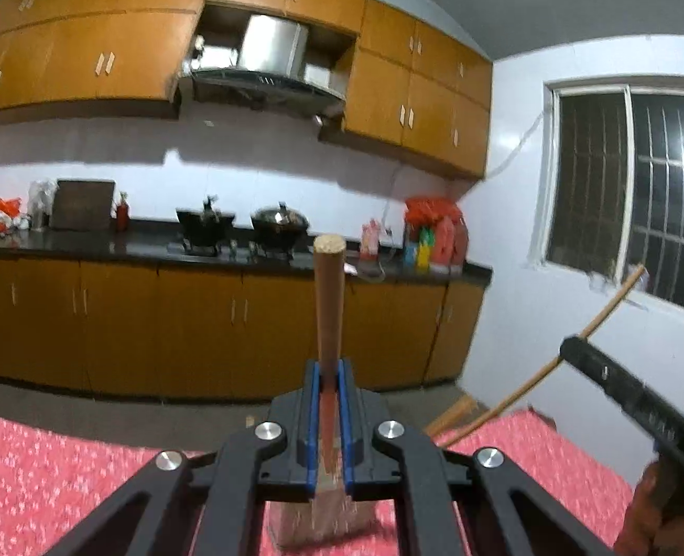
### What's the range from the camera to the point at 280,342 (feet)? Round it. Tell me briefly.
5 ft, roughly.

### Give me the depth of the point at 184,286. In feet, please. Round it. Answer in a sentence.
It's about 4 ft away.

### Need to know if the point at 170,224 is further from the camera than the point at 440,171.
nope

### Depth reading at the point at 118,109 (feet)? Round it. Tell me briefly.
Close to 4 ft.

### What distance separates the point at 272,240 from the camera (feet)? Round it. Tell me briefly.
Somewhere near 5 ft.

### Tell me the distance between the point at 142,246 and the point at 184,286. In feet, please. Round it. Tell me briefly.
Looks like 1 ft.

